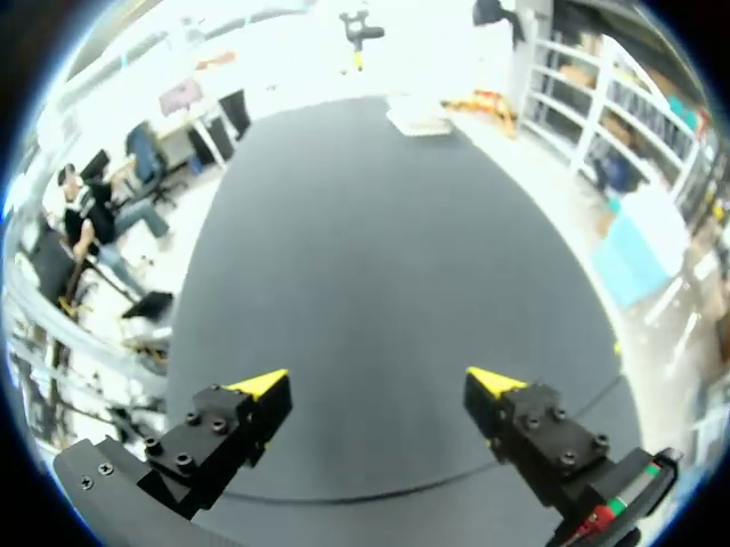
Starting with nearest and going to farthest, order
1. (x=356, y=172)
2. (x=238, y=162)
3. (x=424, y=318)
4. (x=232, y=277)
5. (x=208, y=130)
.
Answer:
(x=424, y=318)
(x=232, y=277)
(x=356, y=172)
(x=238, y=162)
(x=208, y=130)

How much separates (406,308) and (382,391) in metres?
0.10

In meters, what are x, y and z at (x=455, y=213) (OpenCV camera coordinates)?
(0.132, -0.118, 0.382)

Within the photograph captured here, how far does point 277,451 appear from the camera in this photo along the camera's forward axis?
200mm

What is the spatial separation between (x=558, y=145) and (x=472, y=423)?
343.9 cm

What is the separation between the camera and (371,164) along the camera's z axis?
470 millimetres

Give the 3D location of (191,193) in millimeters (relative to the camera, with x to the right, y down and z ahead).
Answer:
(-1986, -973, 1902)

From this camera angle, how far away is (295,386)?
0.795ft

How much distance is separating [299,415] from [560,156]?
3.62 meters

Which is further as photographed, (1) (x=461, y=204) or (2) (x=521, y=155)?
(2) (x=521, y=155)

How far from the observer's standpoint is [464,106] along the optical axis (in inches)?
96.44

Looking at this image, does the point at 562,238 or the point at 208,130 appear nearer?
the point at 562,238

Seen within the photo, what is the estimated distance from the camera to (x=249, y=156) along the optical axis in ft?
1.79

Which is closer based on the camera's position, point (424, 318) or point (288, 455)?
point (288, 455)

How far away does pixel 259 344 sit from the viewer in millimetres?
269

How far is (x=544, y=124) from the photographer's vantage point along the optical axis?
7.872 feet

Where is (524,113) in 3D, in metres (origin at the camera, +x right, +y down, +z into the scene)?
(2.147, -2.495, 2.401)

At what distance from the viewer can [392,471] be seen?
19.2cm

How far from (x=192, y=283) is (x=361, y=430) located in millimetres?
346

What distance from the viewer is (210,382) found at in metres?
0.24

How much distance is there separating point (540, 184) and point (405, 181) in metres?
2.13

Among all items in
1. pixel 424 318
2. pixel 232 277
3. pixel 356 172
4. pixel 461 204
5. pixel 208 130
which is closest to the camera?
pixel 424 318

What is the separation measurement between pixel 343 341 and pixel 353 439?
112mm
